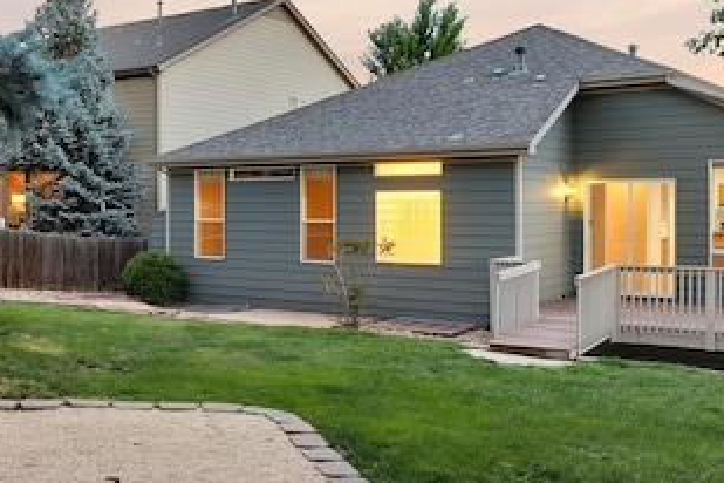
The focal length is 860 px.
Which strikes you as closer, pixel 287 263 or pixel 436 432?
pixel 436 432

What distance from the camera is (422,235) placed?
13.7 meters

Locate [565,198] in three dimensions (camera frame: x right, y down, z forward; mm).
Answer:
(3230, -710, 14336)

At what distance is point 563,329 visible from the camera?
1178 cm

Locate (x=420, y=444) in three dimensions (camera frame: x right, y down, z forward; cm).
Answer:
(35, 127, 555)

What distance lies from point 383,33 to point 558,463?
2826 cm

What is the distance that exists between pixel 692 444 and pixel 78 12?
55.7ft

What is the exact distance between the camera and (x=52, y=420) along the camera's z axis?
18.9 feet

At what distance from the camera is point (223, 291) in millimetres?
15438

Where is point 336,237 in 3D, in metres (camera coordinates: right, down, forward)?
(-0.45, -0.06, 14.23)

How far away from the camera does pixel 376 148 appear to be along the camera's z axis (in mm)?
13531

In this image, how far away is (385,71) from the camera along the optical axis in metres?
32.4

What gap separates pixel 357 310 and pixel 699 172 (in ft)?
18.3

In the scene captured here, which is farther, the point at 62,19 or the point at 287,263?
the point at 62,19

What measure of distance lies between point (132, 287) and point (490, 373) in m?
9.26

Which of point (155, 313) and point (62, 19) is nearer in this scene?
point (155, 313)

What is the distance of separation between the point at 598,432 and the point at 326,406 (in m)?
1.91

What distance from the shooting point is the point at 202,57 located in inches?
811

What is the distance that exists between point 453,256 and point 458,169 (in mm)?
1305

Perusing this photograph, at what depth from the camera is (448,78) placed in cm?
1612

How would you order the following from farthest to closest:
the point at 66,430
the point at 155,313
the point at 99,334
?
the point at 155,313, the point at 99,334, the point at 66,430

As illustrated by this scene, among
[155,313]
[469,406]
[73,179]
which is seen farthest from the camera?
[73,179]

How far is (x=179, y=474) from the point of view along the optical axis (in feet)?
15.7
